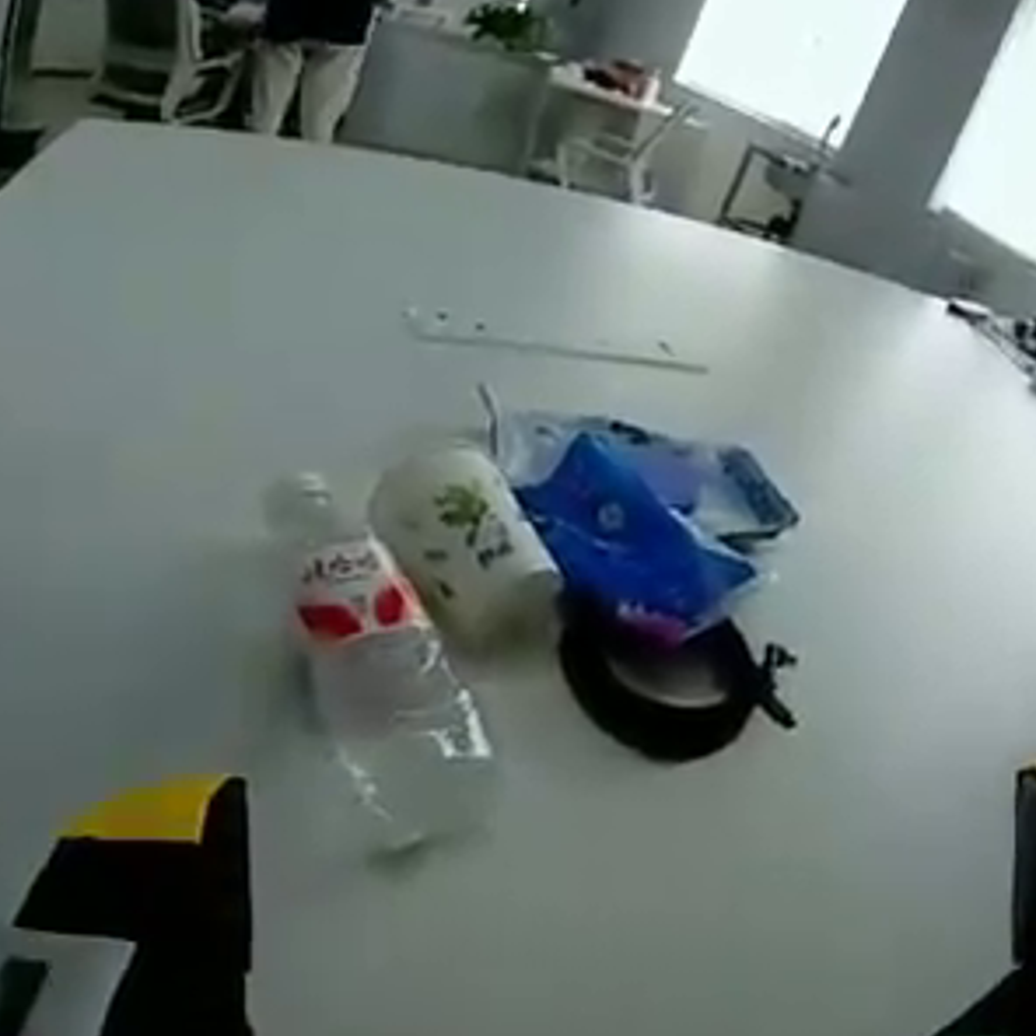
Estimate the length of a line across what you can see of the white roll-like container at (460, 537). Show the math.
Physical span ≈ 11.3 cm
Edges: (407, 453), (533, 646)
Span in the image = √((533 - 407)² + (646 - 453)²) = 230 px
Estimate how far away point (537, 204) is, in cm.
104.0
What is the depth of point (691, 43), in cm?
415.3
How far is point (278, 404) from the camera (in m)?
0.435
